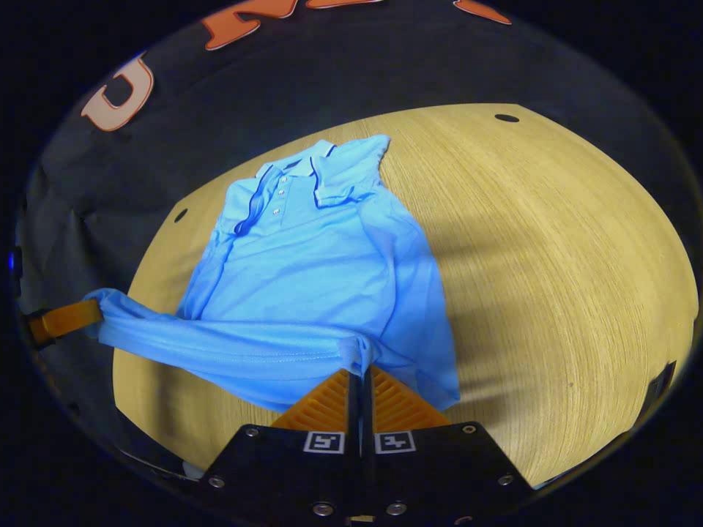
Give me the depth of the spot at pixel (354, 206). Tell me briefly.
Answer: 0.242 meters.
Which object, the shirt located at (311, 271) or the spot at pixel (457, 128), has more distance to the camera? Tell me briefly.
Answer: the spot at pixel (457, 128)
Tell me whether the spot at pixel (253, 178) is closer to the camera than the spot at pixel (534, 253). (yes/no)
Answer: no
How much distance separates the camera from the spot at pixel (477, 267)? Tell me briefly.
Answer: That's 0.161 meters.
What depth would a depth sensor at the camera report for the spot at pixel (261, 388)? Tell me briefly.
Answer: It's roughly 0.152 meters from the lens.
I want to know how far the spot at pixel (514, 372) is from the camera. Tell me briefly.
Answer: Around 0.107 meters.
